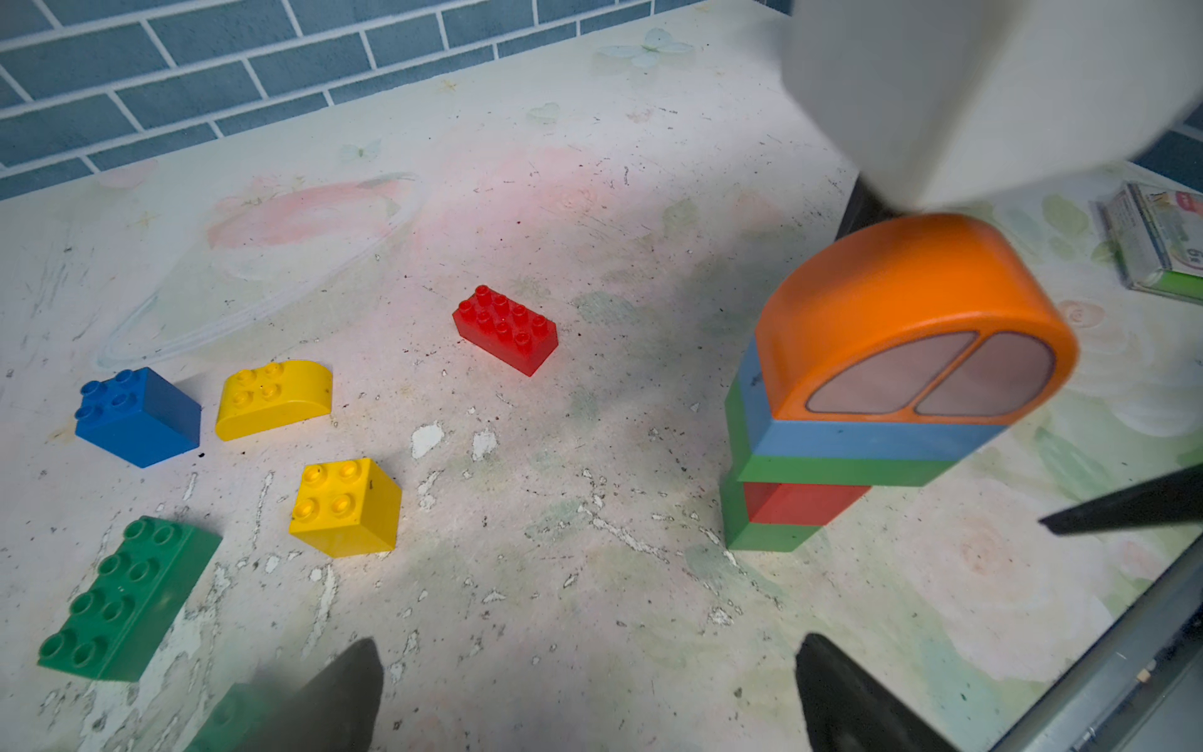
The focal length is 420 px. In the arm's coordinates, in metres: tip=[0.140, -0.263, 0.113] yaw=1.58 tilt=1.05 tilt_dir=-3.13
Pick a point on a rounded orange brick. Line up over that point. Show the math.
Rounded orange brick: at (912, 307)
Spot straight below the gripper: (588, 671)
Gap right in the image ≈ 0.070 m
Gap up in the image ≈ 0.055 m
Image right, in the arm's axes = (cos(yaw), sin(yaw)) = (cos(1.58), sin(1.58)) = (-0.009, 1.000)
Image up, in the arm's axes = (-sin(yaw), cos(yaw)) = (-1.000, -0.009)
Move = gap right × image right + gap up × image up = 0.070 × (-0.009, 1.000) + 0.055 × (-1.000, -0.009) = (-0.056, 0.070) m
New position = tip + move = (0.140, -0.263) + (-0.056, 0.070) = (0.084, -0.193) m
Distance to move = √((-0.056)² + 0.070²) = 0.090 m
Lined up before the move (within 0.02 m)? 0.090 ≥ 0.02, so no
